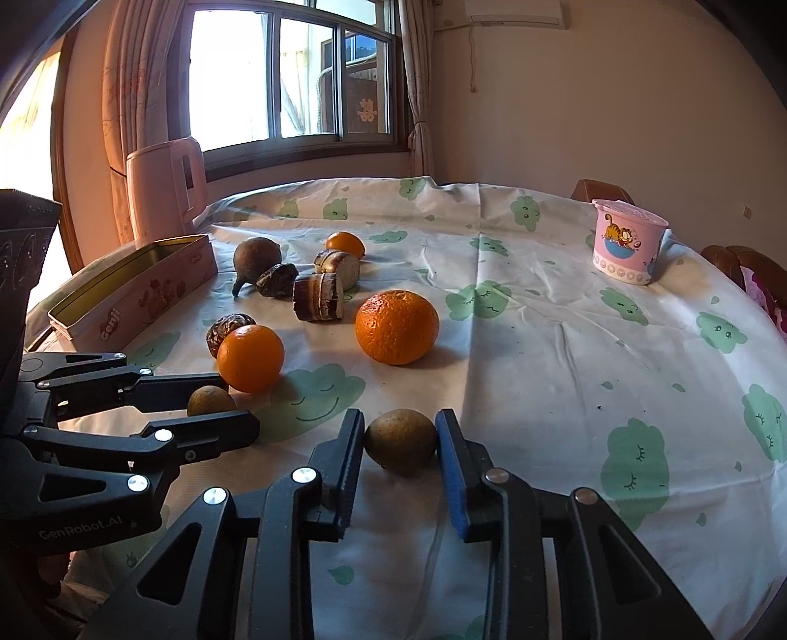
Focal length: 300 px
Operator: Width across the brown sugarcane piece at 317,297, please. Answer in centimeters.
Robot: Approximately 3 cm
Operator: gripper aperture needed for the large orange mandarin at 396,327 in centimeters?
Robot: Approximately 5 cm
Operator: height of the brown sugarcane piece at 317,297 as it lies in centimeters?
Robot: Approximately 3 cm
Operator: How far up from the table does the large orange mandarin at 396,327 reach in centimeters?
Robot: Approximately 3 cm
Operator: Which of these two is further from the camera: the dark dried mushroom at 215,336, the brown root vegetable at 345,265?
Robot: The brown root vegetable
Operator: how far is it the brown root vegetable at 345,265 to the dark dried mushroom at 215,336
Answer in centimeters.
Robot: Approximately 12 cm
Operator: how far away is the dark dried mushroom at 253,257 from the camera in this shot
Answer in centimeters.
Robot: Approximately 24 cm
